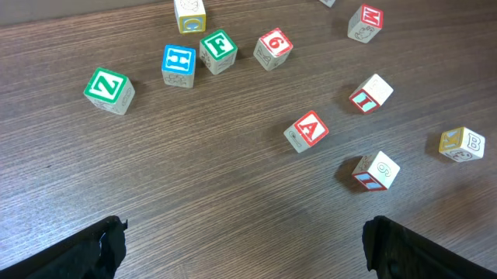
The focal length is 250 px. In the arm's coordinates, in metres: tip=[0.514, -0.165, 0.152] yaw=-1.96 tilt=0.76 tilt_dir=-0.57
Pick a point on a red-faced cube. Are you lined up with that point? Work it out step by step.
Red-faced cube: pixel (273, 46)
Spot straight below the gripper: (219, 220)
Gap right in the picture ≈ 0.048 m
Gap up in the picture ≈ 0.180 m
Picture right, in the arm's axes = (cos(yaw), sin(yaw)) = (cos(-1.96), sin(-1.96)) = (-0.379, -0.925)
Picture up, in the arm's axes = (-sin(yaw), cos(yaw)) = (0.925, -0.379)
Move = gap right · picture right + gap up · picture up = 0.048 · (-0.379, -0.925) + 0.180 · (0.925, -0.379) = (0.148, -0.113) m
New position = tip + move = (0.514, -0.165) + (0.148, -0.113) = (0.662, -0.278) m
Length of the move = √(0.148² + (-0.113)²) = 0.186 m
Lined up (within 0.02 m)? 0.186 ≥ 0.02, so no
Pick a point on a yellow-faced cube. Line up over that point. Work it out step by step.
Yellow-faced cube: pixel (190, 22)
Spot straight below the gripper: (219, 220)
Gap right in the picture ≈ -0.042 m
Gap up in the picture ≈ 0.206 m
Picture right, in the arm's axes = (cos(yaw), sin(yaw)) = (cos(-1.96), sin(-1.96)) = (-0.379, -0.925)
Picture up, in the arm's axes = (-sin(yaw), cos(yaw)) = (0.925, -0.379)
Move = gap right · picture right + gap up · picture up = -0.042 · (-0.379, -0.925) + 0.206 · (0.925, -0.379) = (0.206, -0.039) m
New position = tip + move = (0.514, -0.165) + (0.206, -0.039) = (0.720, -0.204) m
Length of the move = √(0.206² + (-0.039)²) = 0.210 m
Lined up before the move (within 0.02 m)? 0.210 ≥ 0.02, so no
